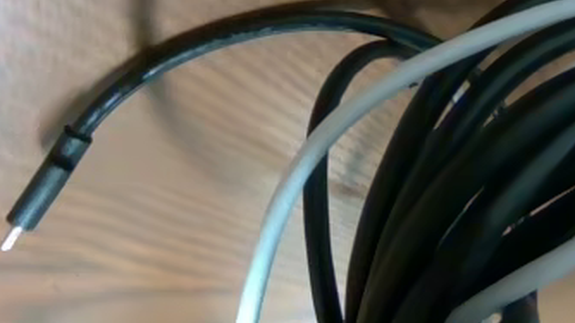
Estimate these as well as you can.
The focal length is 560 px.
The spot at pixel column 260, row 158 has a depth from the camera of 17 cm.
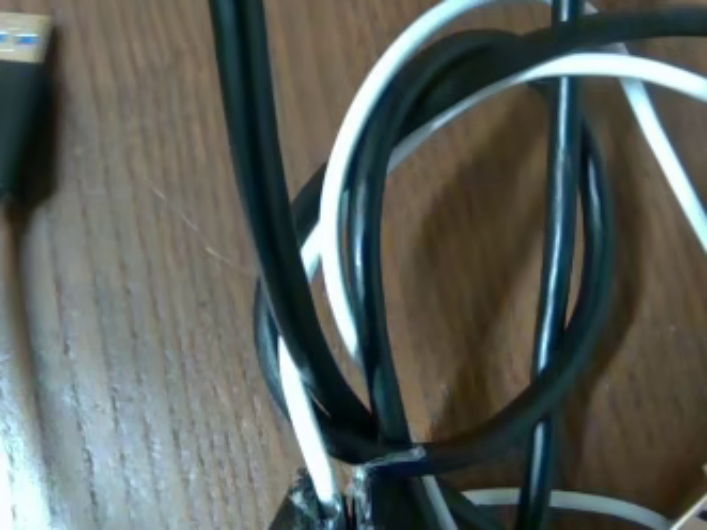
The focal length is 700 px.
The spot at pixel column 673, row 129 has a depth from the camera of 14 cm.
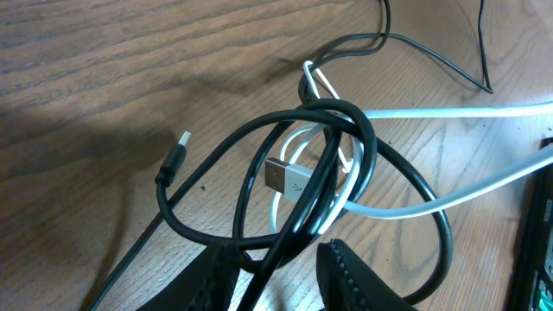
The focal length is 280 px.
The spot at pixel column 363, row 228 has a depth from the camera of 24 cm.
